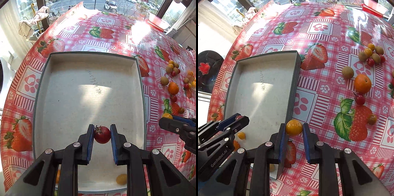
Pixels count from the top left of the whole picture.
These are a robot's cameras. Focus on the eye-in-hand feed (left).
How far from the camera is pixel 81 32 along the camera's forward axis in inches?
10.54

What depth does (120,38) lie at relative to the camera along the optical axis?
0.27m

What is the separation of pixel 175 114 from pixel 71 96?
294mm

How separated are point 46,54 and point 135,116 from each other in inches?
10.92

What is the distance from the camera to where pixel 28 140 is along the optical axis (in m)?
0.15

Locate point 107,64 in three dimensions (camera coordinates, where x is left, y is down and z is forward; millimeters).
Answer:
(-23, -83, 220)

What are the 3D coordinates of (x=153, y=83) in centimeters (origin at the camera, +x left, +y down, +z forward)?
(-15.7, -4.2, 22.7)

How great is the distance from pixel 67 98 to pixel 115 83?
109 mm

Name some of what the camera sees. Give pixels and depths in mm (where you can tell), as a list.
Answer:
- red cherry tomato (102, 135): 105 mm
- grey box (141, 84): 185 mm
- red container (158, 22)
- yellow tomato (121, 179): 132 mm

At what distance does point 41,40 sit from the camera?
0.587ft

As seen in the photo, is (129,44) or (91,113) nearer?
(91,113)

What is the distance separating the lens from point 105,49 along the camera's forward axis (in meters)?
0.25

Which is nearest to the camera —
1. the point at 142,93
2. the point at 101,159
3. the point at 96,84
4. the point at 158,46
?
the point at 101,159

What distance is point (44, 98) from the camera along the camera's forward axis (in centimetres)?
17.7

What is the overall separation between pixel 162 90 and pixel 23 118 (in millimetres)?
369

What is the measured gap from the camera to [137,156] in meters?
0.06

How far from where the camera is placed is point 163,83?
0.22 meters

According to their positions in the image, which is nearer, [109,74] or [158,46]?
[109,74]
